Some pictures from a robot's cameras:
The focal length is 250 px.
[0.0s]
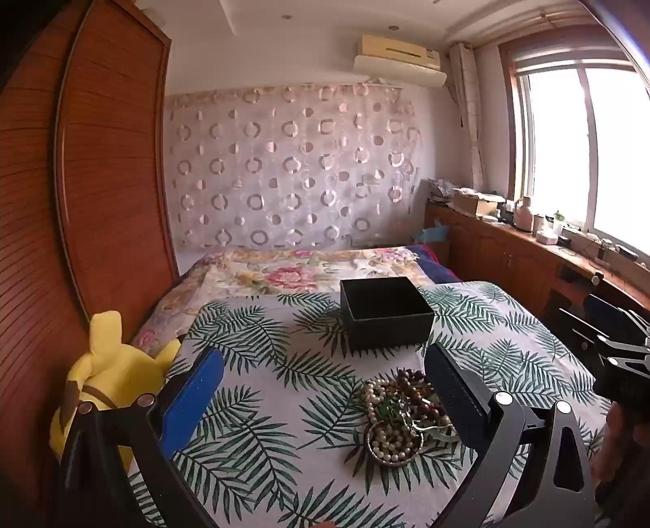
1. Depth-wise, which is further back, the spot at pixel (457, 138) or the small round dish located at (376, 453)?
the spot at pixel (457, 138)
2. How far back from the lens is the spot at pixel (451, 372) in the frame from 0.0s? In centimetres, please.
8.3 centimetres
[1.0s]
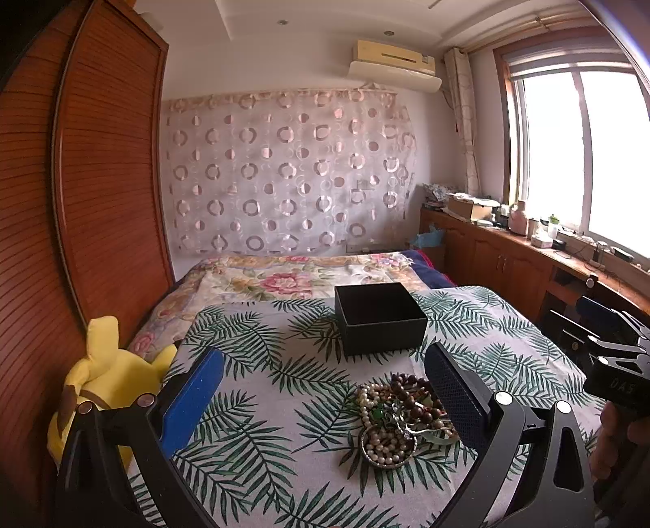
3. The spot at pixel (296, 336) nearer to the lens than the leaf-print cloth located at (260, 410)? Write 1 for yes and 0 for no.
0
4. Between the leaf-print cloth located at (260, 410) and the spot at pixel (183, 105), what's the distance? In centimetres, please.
247.3 centimetres
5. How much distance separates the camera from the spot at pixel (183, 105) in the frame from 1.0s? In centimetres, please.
159.6 centimetres
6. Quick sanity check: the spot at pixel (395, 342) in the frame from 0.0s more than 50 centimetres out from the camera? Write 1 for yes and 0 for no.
0
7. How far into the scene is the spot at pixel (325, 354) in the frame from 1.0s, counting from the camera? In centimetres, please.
37.2 centimetres
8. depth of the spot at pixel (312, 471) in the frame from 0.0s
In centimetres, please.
19.3 centimetres
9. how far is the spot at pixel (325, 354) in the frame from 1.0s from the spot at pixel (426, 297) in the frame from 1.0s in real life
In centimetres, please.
27.9 centimetres
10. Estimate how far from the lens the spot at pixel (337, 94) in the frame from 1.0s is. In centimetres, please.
179.9 centimetres
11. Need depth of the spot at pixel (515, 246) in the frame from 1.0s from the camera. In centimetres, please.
121.5 centimetres
